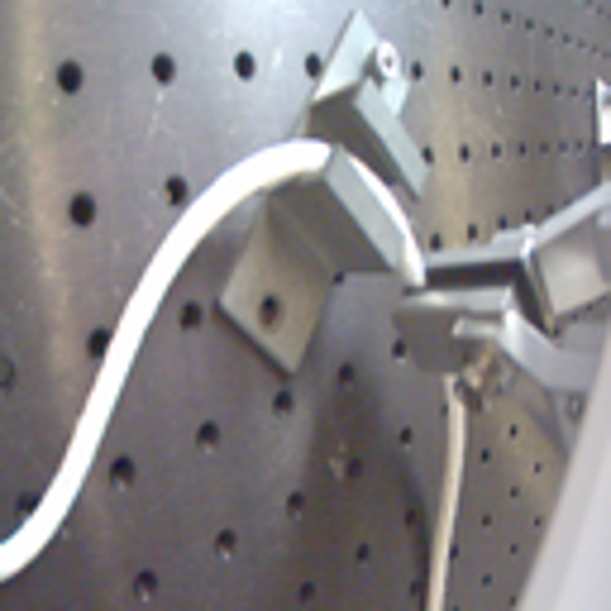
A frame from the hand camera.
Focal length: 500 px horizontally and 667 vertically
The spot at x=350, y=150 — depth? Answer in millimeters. Close to 141 millimeters.
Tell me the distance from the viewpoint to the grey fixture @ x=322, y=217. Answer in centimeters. Close to 12.9 centimeters.
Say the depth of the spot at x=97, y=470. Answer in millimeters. It's 111 millimeters away.
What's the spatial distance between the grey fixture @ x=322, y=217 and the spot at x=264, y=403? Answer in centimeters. roughly 4.2 centimeters
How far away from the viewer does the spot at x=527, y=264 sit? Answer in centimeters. The spot at x=527, y=264 sits about 10.9 centimeters away.
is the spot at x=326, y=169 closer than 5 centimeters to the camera No
